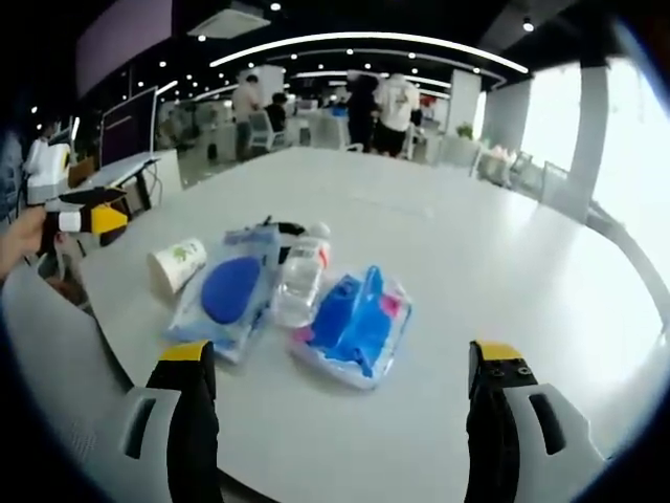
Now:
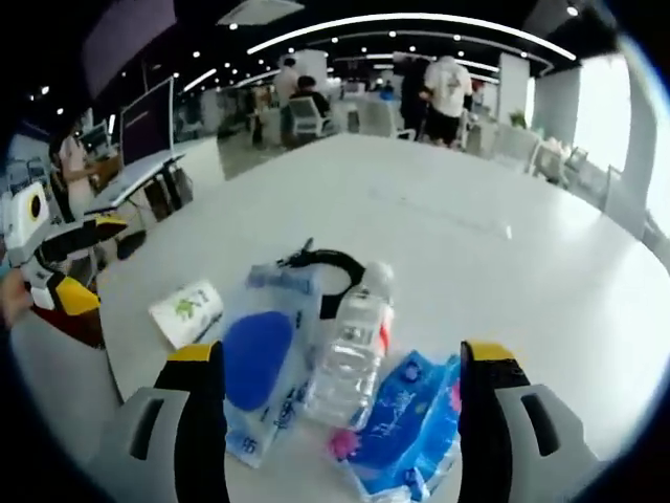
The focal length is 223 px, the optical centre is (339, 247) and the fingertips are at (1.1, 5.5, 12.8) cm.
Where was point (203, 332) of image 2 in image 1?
[191, 276]
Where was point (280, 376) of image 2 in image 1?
[251, 298]
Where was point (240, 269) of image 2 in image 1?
[217, 236]
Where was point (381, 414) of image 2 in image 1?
[326, 312]
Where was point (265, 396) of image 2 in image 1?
[240, 312]
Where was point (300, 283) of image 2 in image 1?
[265, 237]
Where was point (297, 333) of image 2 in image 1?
[264, 269]
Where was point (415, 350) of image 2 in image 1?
[348, 274]
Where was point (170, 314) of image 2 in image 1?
[169, 257]
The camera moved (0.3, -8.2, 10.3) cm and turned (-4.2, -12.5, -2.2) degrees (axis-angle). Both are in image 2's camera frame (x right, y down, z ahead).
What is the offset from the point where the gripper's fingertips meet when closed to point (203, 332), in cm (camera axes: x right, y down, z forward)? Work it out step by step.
Match in image 1: (191, 276)
Lens distortion: too large to triangulate
Estimated depth ≈ 20.5 cm
Right of the camera ≈ -15.5 cm
Down from the camera ≈ 9.7 cm
Offset = (right, down, depth) - fingertips = (-15.5, 9.7, 20.5) - (1.1, 5.5, 12.8) = (-16.6, 4.2, 7.7) cm
Would the fingertips close on that exact spot? no
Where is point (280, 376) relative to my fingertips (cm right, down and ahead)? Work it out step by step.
Match in image 1: (251, 298)
Lens distortion: too large to triangulate
Estimated depth ≈ 17.6 cm
Right of the camera ≈ -5.5 cm
Down from the camera ≈ 12.0 cm
Offset = (right, down, depth) - fingertips = (-5.5, 12.0, 17.6) - (1.1, 5.5, 12.8) = (-6.6, 6.5, 4.8) cm
Would the fingertips close on that exact spot? no
